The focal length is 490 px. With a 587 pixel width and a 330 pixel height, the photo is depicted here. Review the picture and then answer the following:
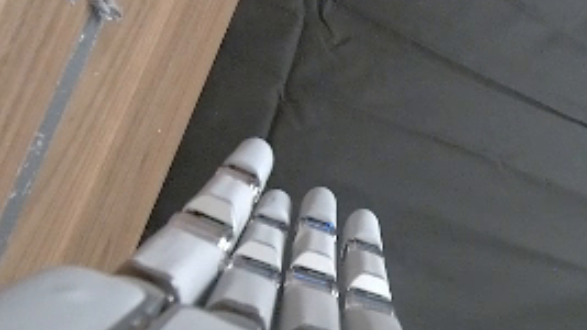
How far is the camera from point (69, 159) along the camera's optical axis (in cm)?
34.2

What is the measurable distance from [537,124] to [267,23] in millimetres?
352

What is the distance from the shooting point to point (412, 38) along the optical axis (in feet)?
1.959

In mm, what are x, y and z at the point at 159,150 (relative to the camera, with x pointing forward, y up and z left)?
(503, 10, 123)

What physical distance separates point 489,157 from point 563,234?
0.137m

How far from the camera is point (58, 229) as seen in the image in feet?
1.182

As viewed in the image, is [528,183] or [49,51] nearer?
[49,51]

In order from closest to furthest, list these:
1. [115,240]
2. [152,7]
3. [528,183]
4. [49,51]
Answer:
1. [49,51]
2. [152,7]
3. [115,240]
4. [528,183]

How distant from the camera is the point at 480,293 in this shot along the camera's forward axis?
563 mm

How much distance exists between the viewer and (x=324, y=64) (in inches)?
23.23

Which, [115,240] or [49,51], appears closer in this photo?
[49,51]

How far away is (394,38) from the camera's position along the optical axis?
59.7 cm

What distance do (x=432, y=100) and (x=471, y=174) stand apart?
0.098 m

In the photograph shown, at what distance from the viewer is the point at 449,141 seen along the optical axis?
58.4 centimetres

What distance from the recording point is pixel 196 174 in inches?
22.49

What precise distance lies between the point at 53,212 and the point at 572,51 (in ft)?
1.967

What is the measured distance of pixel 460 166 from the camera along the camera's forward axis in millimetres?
581

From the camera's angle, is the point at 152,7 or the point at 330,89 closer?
the point at 152,7

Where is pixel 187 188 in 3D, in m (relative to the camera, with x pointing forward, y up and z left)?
(0.570, -0.026, 0.111)

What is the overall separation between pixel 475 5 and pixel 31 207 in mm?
521

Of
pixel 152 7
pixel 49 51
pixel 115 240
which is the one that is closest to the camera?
pixel 49 51

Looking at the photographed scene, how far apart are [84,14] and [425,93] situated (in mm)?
397

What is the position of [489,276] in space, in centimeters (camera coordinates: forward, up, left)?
(56.6, -12.7, -24.4)
